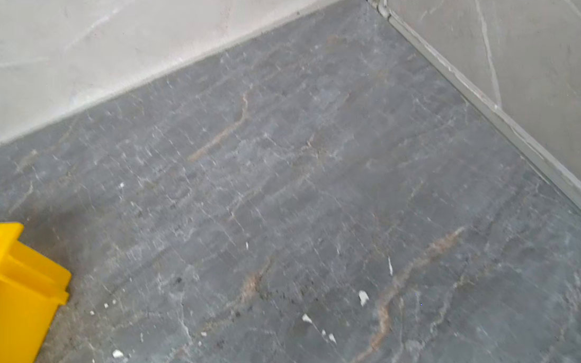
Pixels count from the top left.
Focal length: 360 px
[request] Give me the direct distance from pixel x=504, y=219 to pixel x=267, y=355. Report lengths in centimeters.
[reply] about 21.8 cm
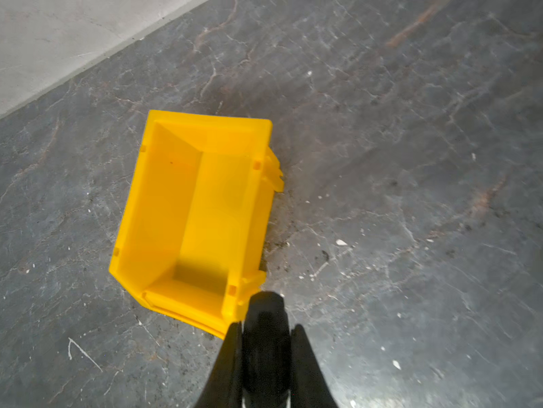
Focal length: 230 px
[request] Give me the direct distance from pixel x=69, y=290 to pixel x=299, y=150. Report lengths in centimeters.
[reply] about 35.0 cm
